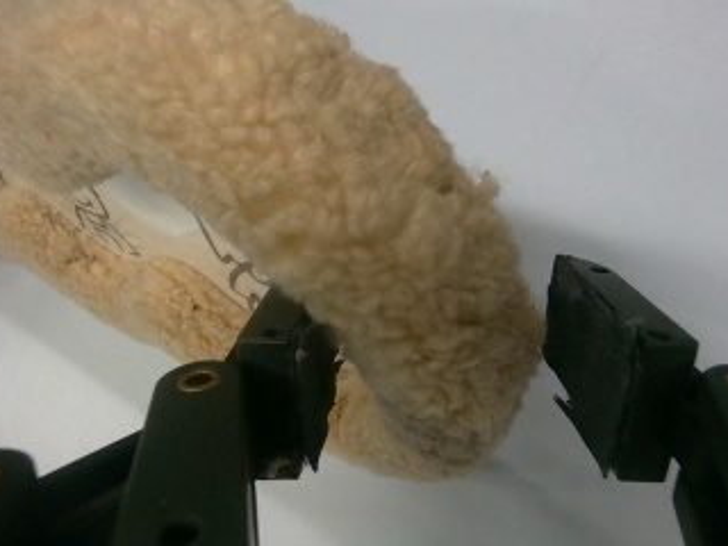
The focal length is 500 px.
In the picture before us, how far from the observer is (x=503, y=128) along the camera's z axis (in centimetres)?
20.4

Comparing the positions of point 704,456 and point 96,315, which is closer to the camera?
point 704,456

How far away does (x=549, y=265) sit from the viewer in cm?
17.4

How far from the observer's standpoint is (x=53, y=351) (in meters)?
0.211

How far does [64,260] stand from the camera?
0.203 metres

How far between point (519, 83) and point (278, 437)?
0.630ft

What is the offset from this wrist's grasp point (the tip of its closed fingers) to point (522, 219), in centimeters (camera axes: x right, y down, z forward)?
(4.5, -2.7, 7.2)

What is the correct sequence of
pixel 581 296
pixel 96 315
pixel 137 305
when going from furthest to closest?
1. pixel 96 315
2. pixel 137 305
3. pixel 581 296

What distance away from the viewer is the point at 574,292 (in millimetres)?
89

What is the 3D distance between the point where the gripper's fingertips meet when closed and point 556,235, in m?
0.089

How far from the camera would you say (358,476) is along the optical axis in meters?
0.159

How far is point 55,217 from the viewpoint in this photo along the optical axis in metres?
0.204

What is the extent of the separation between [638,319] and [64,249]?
207 millimetres

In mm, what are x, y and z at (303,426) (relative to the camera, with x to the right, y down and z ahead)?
(-9, 23, 76)

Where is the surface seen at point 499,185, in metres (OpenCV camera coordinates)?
(0.054, -0.035, 0.193)

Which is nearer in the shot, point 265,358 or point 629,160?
point 265,358

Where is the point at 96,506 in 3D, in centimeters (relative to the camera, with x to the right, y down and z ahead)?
(-3.3, 2.9, 6.3)

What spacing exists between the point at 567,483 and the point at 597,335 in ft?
0.279

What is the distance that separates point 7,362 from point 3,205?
6.5cm

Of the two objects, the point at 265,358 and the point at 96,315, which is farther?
the point at 96,315

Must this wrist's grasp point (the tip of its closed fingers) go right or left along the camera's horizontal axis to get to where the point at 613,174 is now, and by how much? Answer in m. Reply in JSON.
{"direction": "right", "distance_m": 0.080}

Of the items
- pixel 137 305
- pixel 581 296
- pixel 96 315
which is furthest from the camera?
pixel 96 315

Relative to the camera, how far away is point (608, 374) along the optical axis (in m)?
0.076

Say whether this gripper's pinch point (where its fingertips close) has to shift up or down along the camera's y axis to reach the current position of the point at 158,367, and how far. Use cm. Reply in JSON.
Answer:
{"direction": "down", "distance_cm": 3.0}

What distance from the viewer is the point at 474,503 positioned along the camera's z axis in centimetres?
14.7

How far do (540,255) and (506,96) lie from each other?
0.079 m

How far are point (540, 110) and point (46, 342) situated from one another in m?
0.229
